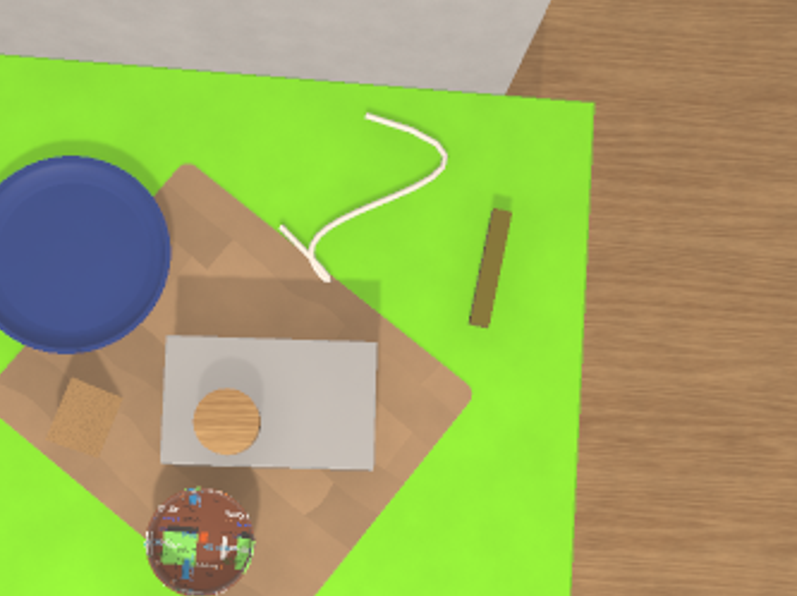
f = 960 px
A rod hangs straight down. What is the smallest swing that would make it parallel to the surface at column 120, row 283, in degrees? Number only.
90
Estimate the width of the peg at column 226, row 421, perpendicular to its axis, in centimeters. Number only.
5
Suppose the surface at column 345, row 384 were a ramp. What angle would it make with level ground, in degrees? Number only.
0
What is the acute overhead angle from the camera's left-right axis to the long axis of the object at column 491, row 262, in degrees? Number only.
78
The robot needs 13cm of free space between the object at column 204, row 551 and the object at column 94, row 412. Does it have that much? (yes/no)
No
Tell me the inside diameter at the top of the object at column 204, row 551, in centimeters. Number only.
8
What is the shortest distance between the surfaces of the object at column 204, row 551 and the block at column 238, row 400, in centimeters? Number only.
2
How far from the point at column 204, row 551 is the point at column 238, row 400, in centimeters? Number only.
14
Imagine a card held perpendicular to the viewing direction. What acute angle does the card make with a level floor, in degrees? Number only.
12
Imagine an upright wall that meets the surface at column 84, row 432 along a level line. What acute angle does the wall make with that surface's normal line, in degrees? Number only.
44
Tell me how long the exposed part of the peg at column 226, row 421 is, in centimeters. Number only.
2
